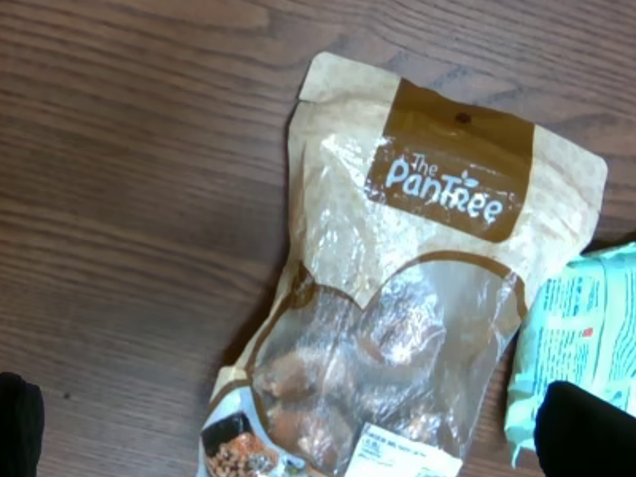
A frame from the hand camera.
The way the teal packet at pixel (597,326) must go, vertically in the frame, to land at the white label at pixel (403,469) is down.
Vertical direction of the teal packet from the tan-and-brown snack pouch in the frame: down
Sideways direction for the white label to reach alignment with the gripper, in image terms: left.
